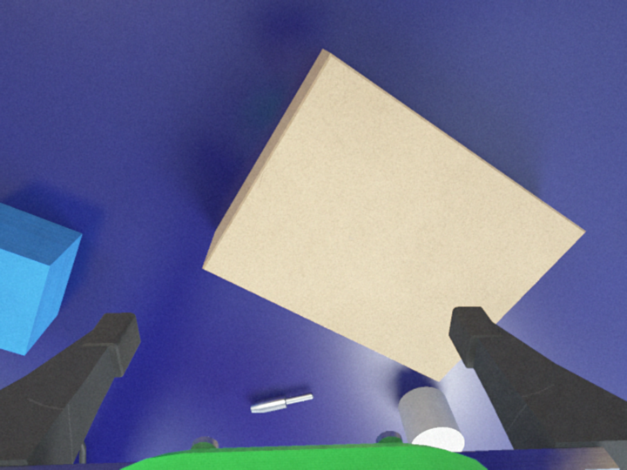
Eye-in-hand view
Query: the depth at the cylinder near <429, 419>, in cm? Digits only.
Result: 25.6
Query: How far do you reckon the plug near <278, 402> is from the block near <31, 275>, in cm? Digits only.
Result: 15.8
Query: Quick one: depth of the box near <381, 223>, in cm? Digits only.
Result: 18.1
